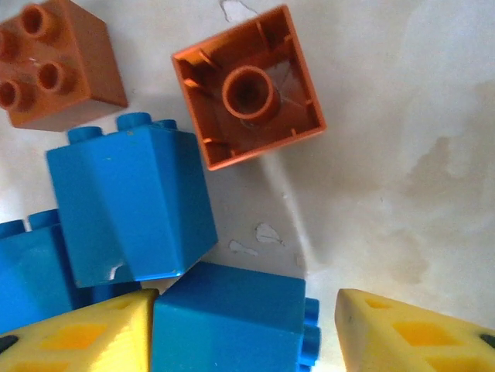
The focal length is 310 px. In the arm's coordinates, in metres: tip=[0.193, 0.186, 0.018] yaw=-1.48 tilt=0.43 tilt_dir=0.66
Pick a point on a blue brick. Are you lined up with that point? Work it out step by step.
Blue brick: pixel (232, 322)
Spot straight below the gripper: (249, 304)
Error right in the image: about -0.001 m
Error up in the image: about 0.004 m
Image right, in the arm's axes = (cos(yaw), sin(yaw)) = (cos(-1.48), sin(-1.48)) = (0.091, -0.996)
Image up, in the arm's axes = (-sin(yaw), cos(yaw)) = (0.996, 0.091)
Move = error right * image right + error up * image up = -0.001 * (0.091, -0.996) + 0.004 * (0.996, 0.091) = (0.004, 0.001) m
Goal = tip + move = (0.193, 0.186) + (0.004, 0.001) = (0.197, 0.187) m
Length of the move = sqrt(0.004^2 + 0.001^2) = 0.004 m
Lined up (within 0.02 m)? 0.004 < 0.02, so yes
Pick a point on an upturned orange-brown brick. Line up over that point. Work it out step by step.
Upturned orange-brown brick: pixel (247, 97)
Spot straight below the gripper: (249, 304)
Error right in the image: about -0.001 m
Error up in the image: about 0.062 m
Image right, in the arm's axes = (cos(yaw), sin(yaw)) = (cos(-1.48), sin(-1.48)) = (0.091, -0.996)
Image up, in the arm's axes = (-sin(yaw), cos(yaw)) = (0.996, 0.091)
Move = error right * image right + error up * image up = -0.001 * (0.091, -0.996) + 0.062 * (0.996, 0.091) = (0.062, 0.007) m
Goal = tip + move = (0.193, 0.186) + (0.062, 0.007) = (0.255, 0.193) m
Length of the move = sqrt(0.062^2 + 0.007^2) = 0.062 m
Lined up before the move (within 0.02 m)? 0.062 >= 0.02, so no
